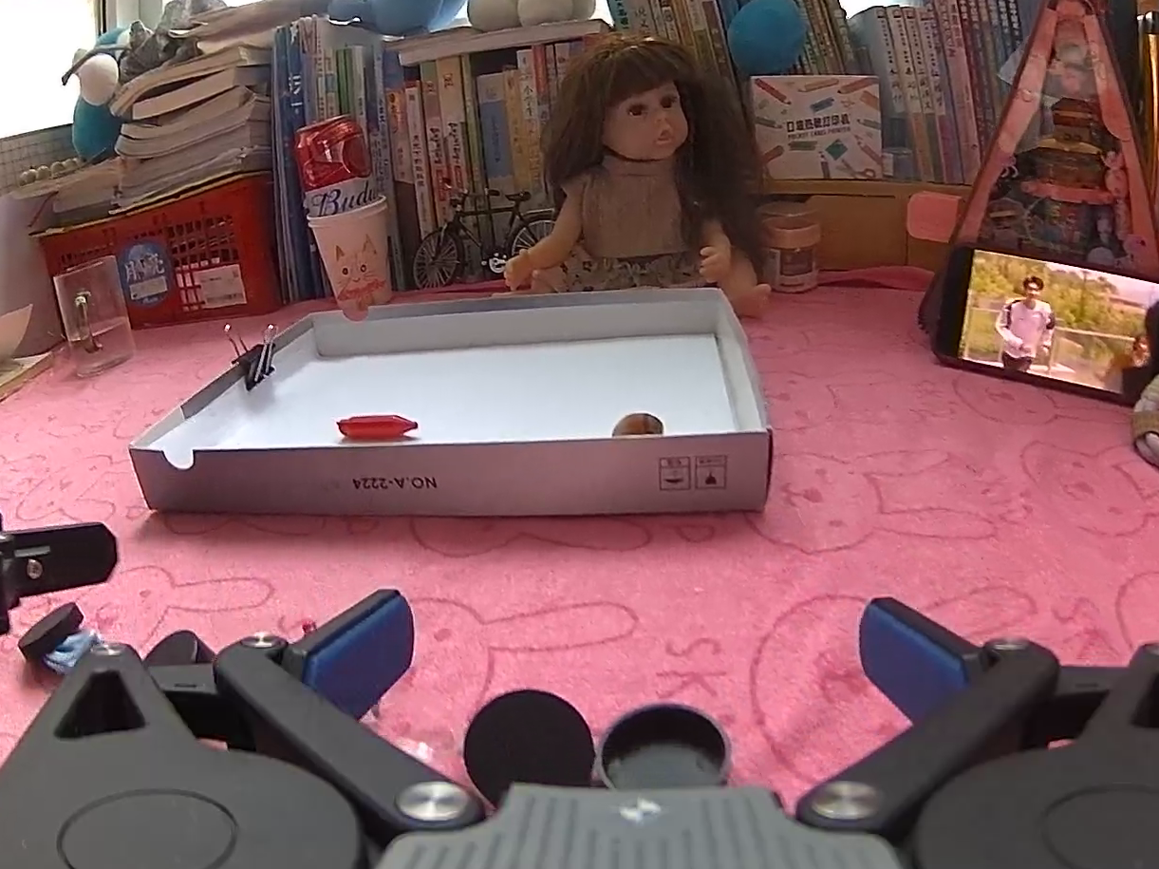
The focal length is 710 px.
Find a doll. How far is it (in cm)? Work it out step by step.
Position in the image: (653, 172)
Edges: (543, 158), (757, 183)
Apparent size = √((757 − 543)² + (183 − 158)²) = 215 px
Real size ≈ 17.5 cm
Distance = focal length × real size ÷ apparent size = 710 × 17.5 ÷ 215 = 57.8 cm
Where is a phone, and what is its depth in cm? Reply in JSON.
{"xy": [1086, 330], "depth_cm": 36.8}
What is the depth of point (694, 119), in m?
0.530
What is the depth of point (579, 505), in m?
0.282
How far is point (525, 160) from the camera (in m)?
0.656
